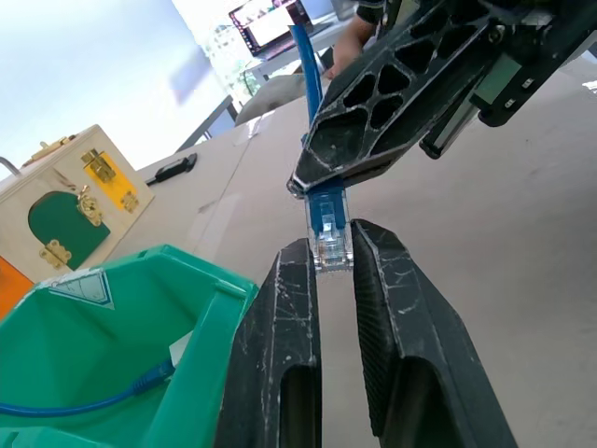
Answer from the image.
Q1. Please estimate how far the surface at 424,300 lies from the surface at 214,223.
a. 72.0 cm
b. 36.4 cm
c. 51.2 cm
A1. b. 36.4 cm

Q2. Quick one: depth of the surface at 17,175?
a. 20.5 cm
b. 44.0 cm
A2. b. 44.0 cm

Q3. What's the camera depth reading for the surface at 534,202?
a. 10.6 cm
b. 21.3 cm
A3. b. 21.3 cm

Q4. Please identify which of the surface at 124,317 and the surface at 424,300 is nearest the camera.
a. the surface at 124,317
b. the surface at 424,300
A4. b. the surface at 424,300

